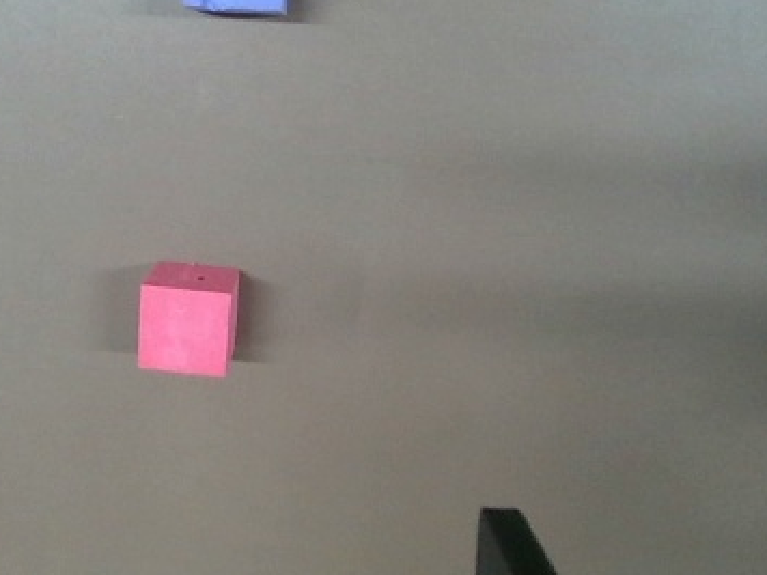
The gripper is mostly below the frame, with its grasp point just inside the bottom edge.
Q1. Does the red-pink cube at <188, 300> lie left or right of the jaws?
A1. Left.

Q2. Report the distance the red-pink cube at <188, 300> lies ahead of the fingertips along the gripper's heading. A rough figure will do.
A2. 387 mm.

